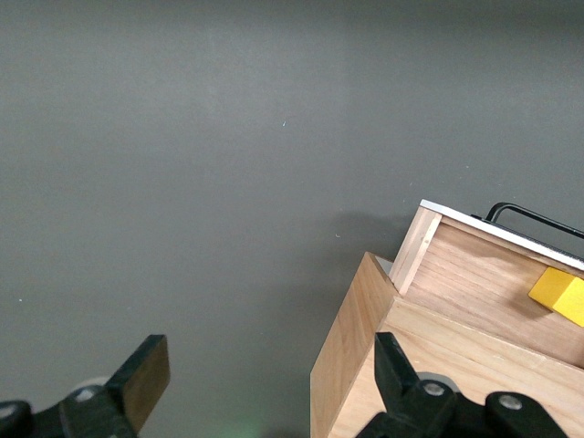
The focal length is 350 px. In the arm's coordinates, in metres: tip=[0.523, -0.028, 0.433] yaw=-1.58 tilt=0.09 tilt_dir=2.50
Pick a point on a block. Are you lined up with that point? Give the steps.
Block: pixel (558, 297)
Where the gripper would land: (302, 218)
Offset right in the image ≈ 0.315 m
Offset up in the image ≈ -0.074 m
Image right, in the arm's axes = (cos(yaw), sin(yaw)) = (cos(-1.58), sin(-1.58)) = (-0.009, -1.000)
Image up, in the arm's axes = (-sin(yaw), cos(yaw)) = (1.000, -0.009)
Move = offset right × image right + offset up × image up = 0.315 × (-0.009, -1.000) + (-0.074) × (1.000, -0.009) = (-0.077, -0.314) m
Target = tip + move = (0.523, -0.028) + (-0.077, -0.314) = (0.446, -0.342) m
Length of the move = √((-0.077)² + (-0.314)²) = 0.323 m
Lined up (within 0.02 m)? 0.323 ≥ 0.02, so no
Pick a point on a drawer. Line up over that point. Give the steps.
Drawer: pixel (493, 274)
Where the gripper would land: (302, 218)
Offset right in the image ≈ 0.258 m
Offset up in the image ≈ -0.059 m
Image right, in the arm's axes = (cos(yaw), sin(yaw)) = (cos(-1.58), sin(-1.58)) = (-0.009, -1.000)
Image up, in the arm's axes = (-sin(yaw), cos(yaw)) = (1.000, -0.009)
Move = offset right × image right + offset up × image up = 0.258 × (-0.009, -1.000) + (-0.059) × (1.000, -0.009) = (-0.061, -0.257) m
Target = tip + move = (0.523, -0.028) + (-0.061, -0.257) = (0.462, -0.285) m
Length of the move = √((-0.061)² + (-0.257)²) = 0.264 m
Lined up before the move (within 0.02 m)? 0.264 ≥ 0.02, so no
